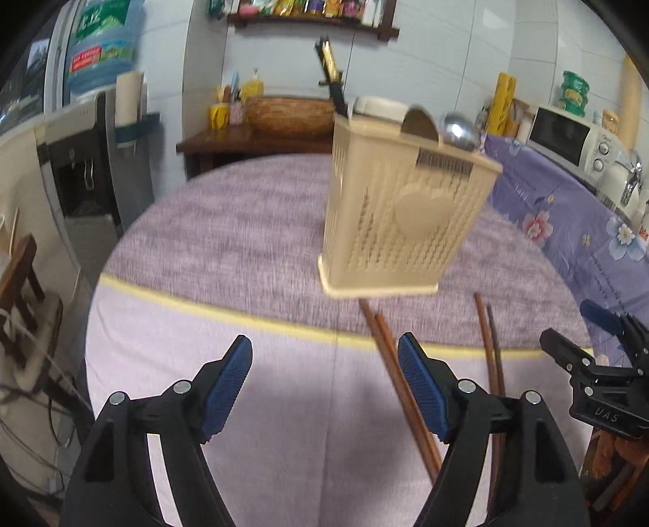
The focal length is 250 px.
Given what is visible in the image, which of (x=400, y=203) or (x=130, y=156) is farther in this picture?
(x=130, y=156)

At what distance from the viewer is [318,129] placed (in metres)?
0.744

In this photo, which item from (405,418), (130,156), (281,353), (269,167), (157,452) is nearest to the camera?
(157,452)

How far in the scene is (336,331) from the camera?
0.686 ft

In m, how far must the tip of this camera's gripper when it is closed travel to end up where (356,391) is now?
0.071

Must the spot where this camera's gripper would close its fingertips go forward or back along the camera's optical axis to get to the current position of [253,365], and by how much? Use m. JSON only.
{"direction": "forward", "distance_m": 0.044}

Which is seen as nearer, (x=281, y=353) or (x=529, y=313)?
(x=281, y=353)

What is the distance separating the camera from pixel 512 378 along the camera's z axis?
182 mm

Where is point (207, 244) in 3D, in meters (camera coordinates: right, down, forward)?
(-0.141, -0.033, 0.272)

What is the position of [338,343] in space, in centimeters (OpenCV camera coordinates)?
(1.1, 5.9, 20.0)

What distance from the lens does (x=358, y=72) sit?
2.891ft

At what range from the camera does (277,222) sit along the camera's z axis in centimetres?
32.6

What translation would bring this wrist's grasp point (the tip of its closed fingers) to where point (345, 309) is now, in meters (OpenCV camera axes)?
(0.019, 0.000, 0.099)

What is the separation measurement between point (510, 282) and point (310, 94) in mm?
1121

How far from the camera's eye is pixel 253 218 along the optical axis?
0.325 meters

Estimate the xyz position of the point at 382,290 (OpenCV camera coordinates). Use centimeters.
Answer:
(5.7, 1.8, 24.6)

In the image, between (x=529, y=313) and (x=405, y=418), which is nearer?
(x=405, y=418)

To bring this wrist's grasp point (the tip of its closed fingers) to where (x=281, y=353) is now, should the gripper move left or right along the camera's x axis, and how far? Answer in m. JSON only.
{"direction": "left", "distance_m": 0.034}

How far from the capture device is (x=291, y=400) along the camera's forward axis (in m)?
0.158

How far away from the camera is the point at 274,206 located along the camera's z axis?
358 millimetres

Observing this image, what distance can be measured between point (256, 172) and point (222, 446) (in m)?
0.457

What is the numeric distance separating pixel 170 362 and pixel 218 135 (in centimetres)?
85.7

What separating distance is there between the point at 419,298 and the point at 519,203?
0.854 metres

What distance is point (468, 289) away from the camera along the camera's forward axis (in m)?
0.276

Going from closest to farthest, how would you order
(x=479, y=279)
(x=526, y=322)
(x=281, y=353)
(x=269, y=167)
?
1. (x=281, y=353)
2. (x=526, y=322)
3. (x=479, y=279)
4. (x=269, y=167)

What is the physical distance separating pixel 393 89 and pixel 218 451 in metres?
1.355
